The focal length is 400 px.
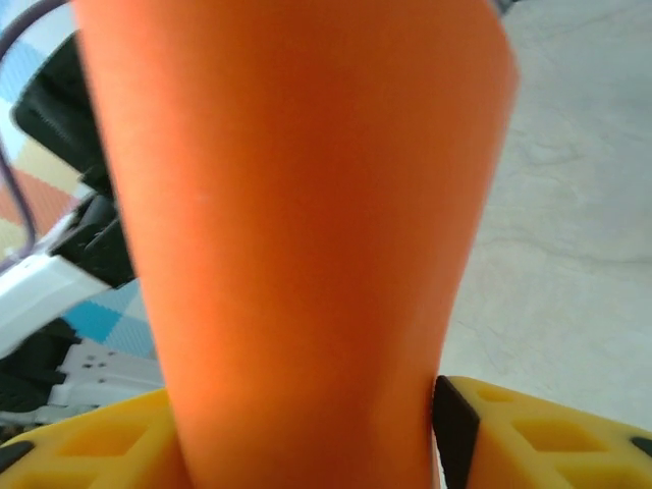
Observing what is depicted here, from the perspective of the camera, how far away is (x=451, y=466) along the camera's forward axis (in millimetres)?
77

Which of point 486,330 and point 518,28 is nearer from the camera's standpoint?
point 486,330

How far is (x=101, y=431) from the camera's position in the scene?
0.069 metres

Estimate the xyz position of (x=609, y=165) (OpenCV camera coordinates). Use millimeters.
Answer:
(310, -86, 426)

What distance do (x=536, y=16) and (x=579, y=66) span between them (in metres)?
0.173

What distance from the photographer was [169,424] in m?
0.068

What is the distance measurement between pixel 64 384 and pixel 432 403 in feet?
1.443

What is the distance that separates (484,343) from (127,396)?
1.309 ft

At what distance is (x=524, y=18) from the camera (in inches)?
25.70

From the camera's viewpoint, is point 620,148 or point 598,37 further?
point 598,37

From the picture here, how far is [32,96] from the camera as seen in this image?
21.8 centimetres

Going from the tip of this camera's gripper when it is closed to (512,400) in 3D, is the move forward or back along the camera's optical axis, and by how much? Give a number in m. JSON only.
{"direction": "back", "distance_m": 0.018}

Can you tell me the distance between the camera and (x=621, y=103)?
1.467 feet

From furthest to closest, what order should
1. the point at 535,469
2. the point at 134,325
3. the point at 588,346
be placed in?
1. the point at 134,325
2. the point at 588,346
3. the point at 535,469

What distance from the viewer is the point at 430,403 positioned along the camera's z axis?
0.087m

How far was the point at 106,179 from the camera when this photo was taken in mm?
258

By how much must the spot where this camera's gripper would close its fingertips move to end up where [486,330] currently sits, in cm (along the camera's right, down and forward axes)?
(18.5, 6.0, 35.7)

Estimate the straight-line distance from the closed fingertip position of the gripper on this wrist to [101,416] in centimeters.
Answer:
4.7

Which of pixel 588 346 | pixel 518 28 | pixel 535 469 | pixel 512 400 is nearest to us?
pixel 535 469

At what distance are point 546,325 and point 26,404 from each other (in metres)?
0.527

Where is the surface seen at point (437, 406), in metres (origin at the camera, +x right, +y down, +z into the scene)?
(0.025, 0.034, 0.085)

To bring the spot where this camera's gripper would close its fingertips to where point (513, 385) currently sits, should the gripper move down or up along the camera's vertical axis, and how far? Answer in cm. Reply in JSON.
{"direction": "down", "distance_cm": 10.5}

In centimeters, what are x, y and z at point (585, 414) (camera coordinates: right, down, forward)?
(4.5, 2.9, 6.8)

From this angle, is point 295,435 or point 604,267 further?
point 604,267

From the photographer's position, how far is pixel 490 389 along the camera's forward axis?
0.080m

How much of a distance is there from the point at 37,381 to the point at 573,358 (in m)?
0.516

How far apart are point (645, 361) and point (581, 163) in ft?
0.751
